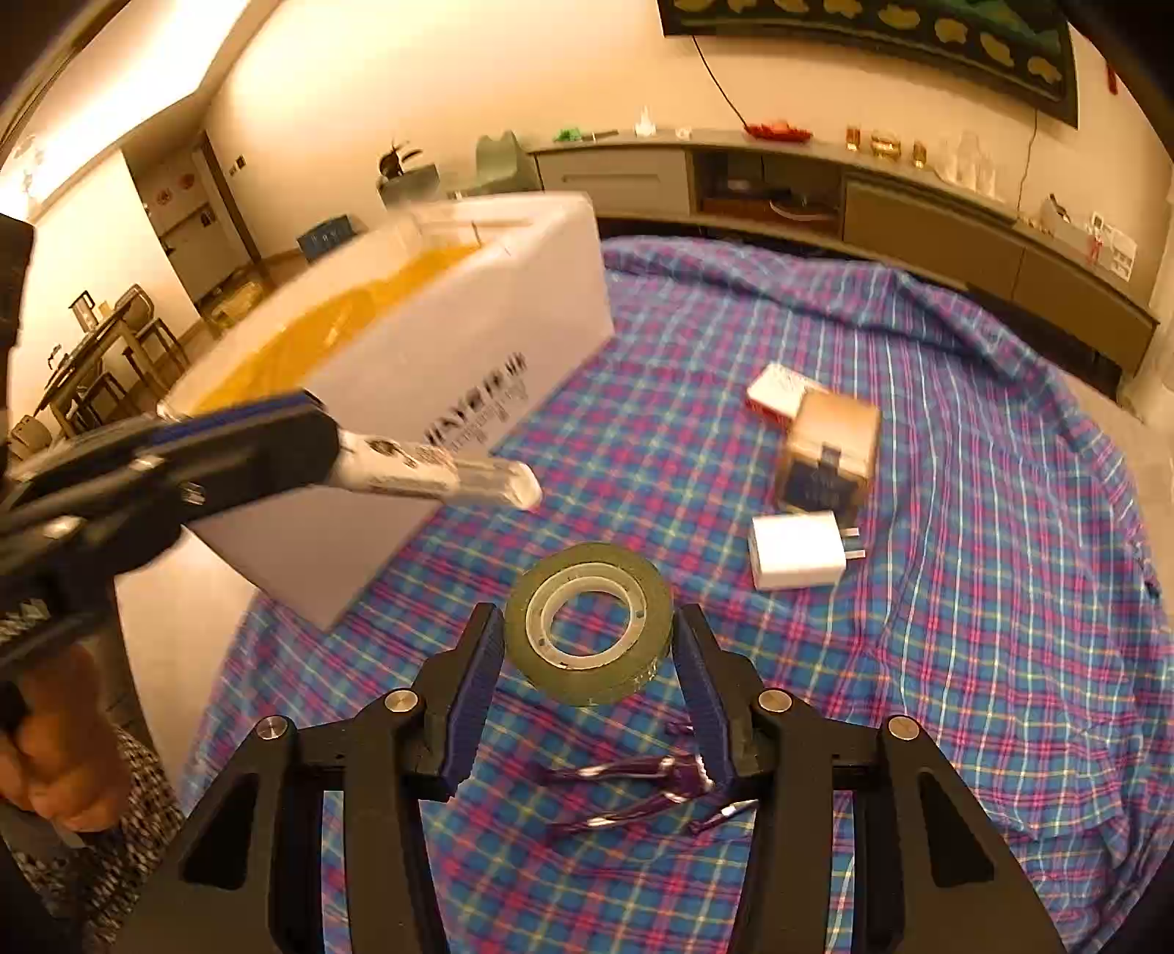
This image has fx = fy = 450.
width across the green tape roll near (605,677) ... 45 millimeters
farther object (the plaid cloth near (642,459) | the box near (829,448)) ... the plaid cloth
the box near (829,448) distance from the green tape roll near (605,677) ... 150 millimeters
